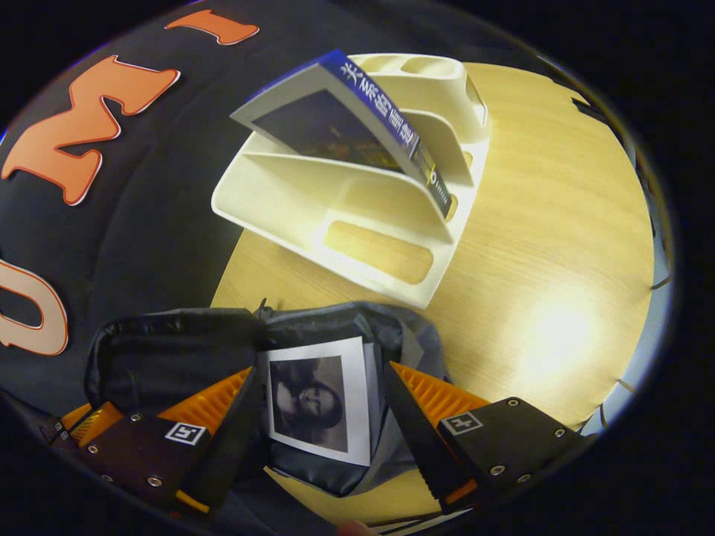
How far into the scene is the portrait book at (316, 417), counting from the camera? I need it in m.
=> 0.222 meters
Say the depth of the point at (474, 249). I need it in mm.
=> 236 millimeters
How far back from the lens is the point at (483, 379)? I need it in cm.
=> 19.1 centimeters
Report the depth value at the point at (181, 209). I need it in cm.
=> 39.0 centimeters
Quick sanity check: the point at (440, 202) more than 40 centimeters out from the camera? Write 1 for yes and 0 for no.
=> 0
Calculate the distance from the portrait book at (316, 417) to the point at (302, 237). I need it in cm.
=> 28.4 centimeters
